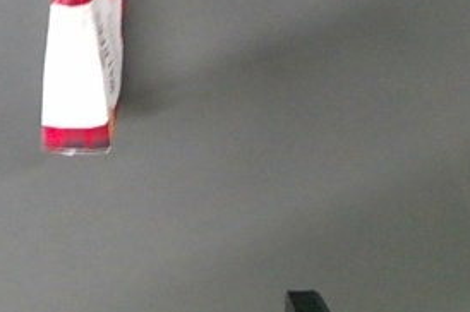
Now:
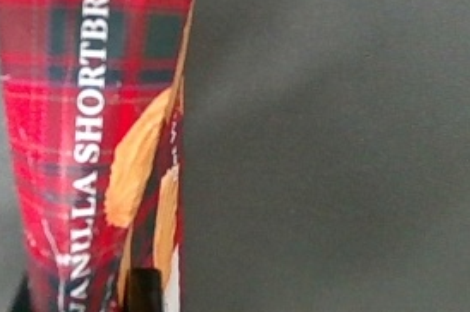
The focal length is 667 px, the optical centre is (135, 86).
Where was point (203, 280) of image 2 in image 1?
[134, 9]
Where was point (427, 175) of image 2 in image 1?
out of view
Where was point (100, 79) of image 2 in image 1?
out of view
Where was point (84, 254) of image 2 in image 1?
out of view
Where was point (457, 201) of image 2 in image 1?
out of view
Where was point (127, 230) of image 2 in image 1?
out of view
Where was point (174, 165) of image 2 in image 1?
out of view
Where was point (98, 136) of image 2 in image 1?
out of view
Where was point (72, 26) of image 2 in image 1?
out of view
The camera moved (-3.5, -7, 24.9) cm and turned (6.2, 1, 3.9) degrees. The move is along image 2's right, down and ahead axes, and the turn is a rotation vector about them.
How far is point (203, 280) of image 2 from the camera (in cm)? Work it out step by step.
Same point in image 1: (134, 9)
Lens distortion: small
Corrected for the turn = (134, 9) rotated by (-6.2, -1, -3.9) degrees = (120, 82)
Parallax in y = 82 − 280 = -198 px
Pixels from centre = 82 − 86 = -4 px
Depth = (focal length × move down − pixels from centre × move ahead) ÷ parallax = (667 × (-7) − (-4) × 24.9) ÷ (-198) = (-4669 − (-99.6)) ÷ (-198) = -4569.4 ÷ (-198) = 23.1 cm
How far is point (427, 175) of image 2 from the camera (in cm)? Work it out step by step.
Same point in image 1: out of view, so can't triangulate
Depth ≈ 22.8 cm
